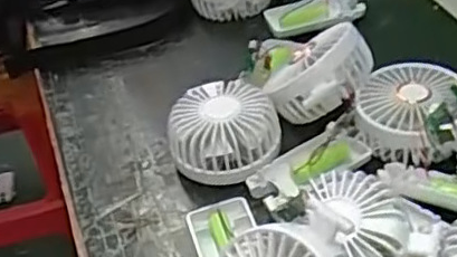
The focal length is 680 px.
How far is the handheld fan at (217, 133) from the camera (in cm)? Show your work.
Edge pixels: (166, 132), (281, 132)
Actual size ~ 8.9 cm
Apparent size = 281 - 166 = 115 px
Distance from the camera = focal length * actual size / apparent size = 680 * 8.9 / 115 = 52.6 cm
